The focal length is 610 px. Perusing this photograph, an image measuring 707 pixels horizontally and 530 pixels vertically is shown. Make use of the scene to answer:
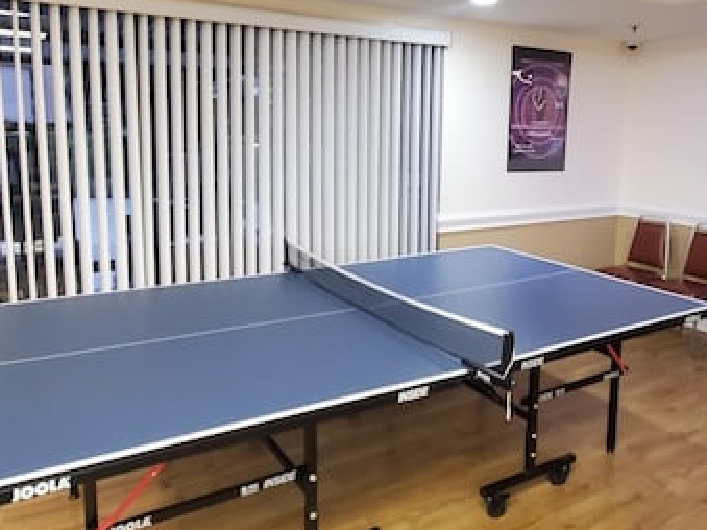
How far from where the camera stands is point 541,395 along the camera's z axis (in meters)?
2.85

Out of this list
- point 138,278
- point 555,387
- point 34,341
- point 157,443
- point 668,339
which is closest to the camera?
point 157,443

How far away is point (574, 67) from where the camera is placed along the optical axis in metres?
4.92

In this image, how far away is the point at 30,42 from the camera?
309 cm

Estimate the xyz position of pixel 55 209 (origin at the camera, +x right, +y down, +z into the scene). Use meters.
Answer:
(-1.57, -0.31, 3.34)

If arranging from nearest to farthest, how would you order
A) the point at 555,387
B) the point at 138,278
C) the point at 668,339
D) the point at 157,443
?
1. the point at 157,443
2. the point at 555,387
3. the point at 138,278
4. the point at 668,339

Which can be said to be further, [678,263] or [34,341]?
[678,263]

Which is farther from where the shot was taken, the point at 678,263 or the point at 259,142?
the point at 678,263

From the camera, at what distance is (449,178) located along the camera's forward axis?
14.9ft

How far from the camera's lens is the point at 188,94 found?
3494mm

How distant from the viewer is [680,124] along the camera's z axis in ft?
16.0

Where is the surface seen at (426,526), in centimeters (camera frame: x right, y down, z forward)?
(31, 107, 258)

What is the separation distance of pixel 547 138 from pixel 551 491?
9.97 feet

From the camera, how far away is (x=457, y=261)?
3.72m

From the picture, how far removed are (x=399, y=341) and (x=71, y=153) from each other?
2.08 meters

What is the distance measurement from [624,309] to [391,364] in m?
1.28

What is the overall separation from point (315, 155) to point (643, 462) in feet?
8.46

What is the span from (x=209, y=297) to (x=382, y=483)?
1.18 meters

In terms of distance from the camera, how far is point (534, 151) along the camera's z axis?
4.86m

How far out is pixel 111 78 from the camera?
10.8 ft

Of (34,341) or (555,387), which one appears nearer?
(34,341)

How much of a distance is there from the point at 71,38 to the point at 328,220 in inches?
71.5

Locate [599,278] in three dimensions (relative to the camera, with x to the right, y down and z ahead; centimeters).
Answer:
(139, 7, 334)
